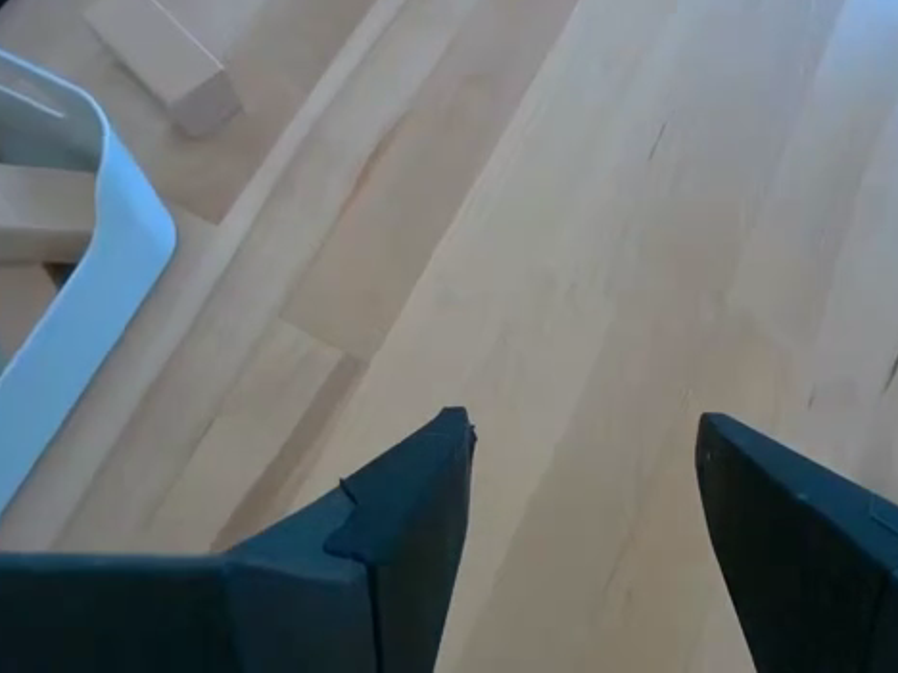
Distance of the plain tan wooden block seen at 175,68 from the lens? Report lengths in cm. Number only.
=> 27.5
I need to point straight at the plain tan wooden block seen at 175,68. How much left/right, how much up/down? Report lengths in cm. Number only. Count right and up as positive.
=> -16.9, +7.4
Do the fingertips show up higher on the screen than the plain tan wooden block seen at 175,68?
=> no
